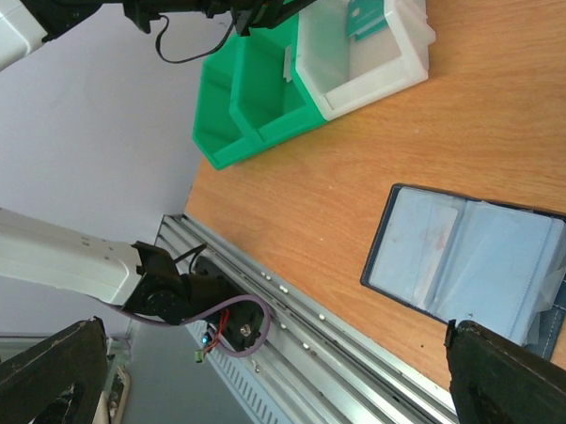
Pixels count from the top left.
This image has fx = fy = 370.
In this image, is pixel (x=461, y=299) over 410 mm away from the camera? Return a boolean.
false
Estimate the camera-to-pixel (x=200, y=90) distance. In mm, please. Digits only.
590
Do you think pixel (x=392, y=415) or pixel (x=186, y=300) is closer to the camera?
pixel (x=392, y=415)
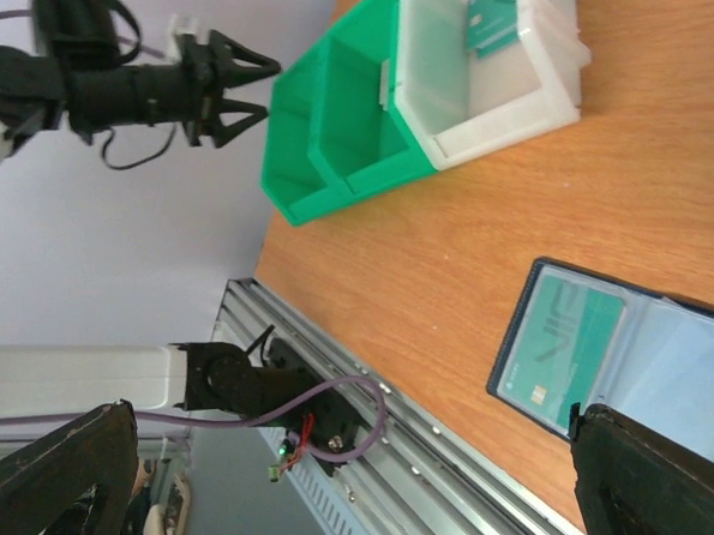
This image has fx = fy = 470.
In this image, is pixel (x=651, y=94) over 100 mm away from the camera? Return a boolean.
true
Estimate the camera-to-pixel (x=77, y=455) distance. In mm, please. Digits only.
75
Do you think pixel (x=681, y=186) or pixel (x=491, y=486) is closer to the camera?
pixel (x=681, y=186)
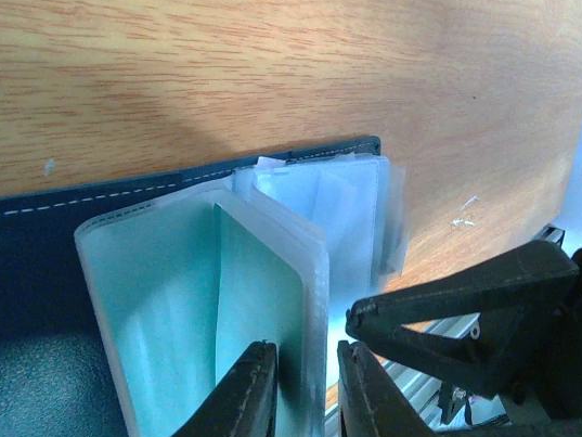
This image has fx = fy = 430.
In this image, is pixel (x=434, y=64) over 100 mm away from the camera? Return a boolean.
true
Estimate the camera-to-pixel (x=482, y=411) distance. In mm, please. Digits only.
364
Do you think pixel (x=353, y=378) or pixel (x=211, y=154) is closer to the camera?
pixel (x=353, y=378)
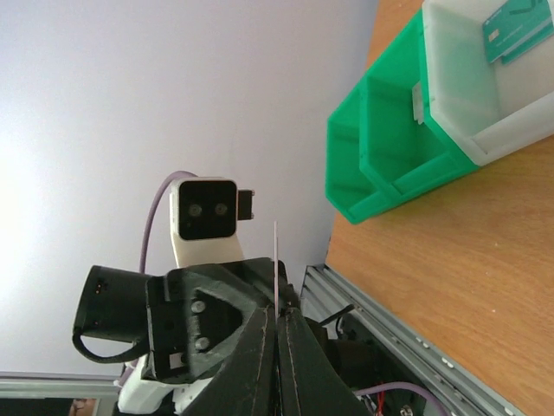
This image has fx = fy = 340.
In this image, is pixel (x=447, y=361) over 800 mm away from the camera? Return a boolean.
false
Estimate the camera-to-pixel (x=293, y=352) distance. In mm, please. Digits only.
67
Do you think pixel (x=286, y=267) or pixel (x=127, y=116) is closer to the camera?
pixel (x=127, y=116)
